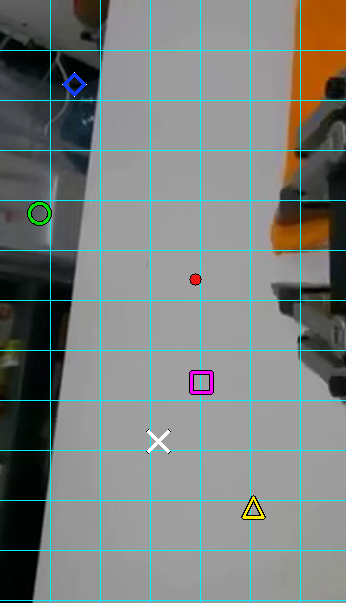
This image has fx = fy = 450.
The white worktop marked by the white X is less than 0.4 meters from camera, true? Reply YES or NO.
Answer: YES.
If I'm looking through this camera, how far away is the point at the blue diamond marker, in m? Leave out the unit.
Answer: 1.639
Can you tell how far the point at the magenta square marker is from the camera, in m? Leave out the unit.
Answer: 0.274
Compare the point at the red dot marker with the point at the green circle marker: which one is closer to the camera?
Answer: point at the red dot marker
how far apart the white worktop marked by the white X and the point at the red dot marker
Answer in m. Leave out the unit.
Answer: 0.108
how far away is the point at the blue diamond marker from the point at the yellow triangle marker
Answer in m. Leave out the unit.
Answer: 1.723
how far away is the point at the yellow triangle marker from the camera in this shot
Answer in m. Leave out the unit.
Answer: 0.232
